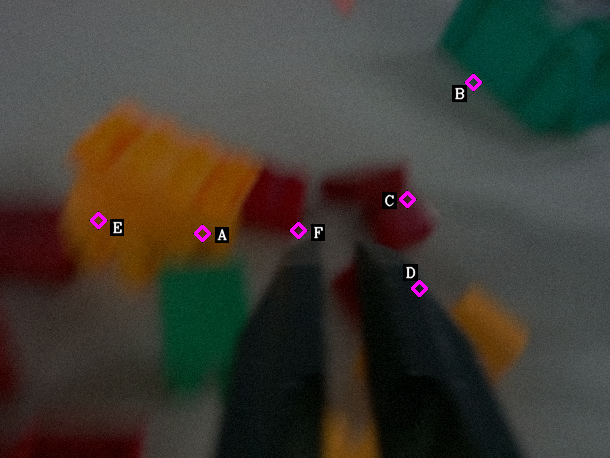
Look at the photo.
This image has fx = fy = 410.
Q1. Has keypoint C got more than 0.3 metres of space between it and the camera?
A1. No

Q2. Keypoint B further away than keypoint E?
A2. Yes

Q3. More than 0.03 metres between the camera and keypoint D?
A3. Yes

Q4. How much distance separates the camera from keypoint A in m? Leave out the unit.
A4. 0.156

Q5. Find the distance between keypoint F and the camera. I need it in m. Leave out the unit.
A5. 0.199

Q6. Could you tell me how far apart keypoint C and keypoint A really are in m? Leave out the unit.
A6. 0.117

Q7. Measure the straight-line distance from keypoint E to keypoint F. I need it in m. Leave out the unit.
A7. 0.089

